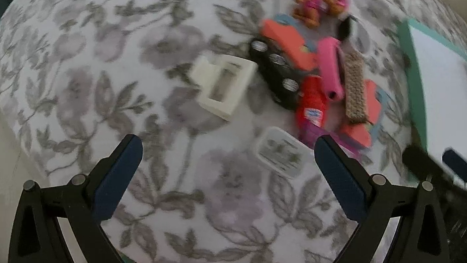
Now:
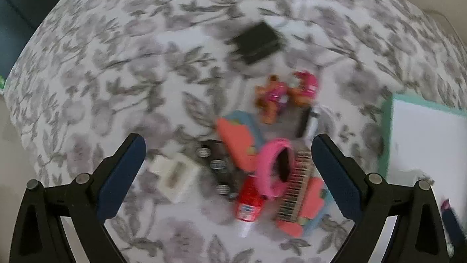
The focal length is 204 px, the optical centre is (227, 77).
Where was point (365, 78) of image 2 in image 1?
[379, 6]
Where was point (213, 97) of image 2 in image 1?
[249, 9]
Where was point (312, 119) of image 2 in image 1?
[353, 22]
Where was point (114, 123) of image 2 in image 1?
[127, 44]
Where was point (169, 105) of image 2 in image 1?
[199, 17]
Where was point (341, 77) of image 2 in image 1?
[359, 3]
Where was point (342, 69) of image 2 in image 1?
out of view
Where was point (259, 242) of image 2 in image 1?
hidden
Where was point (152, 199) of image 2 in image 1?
[186, 128]
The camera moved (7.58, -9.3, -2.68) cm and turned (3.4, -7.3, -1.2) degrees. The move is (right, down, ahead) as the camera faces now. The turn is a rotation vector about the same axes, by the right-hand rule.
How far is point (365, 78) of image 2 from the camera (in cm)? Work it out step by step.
In image 1: (379, 6)
Lens distortion: too large to triangulate
Estimated depth ~ 24.0 cm
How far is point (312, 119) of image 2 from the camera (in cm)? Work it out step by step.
In image 1: (353, 22)
Lens distortion: too large to triangulate
Estimated depth ~ 20.3 cm
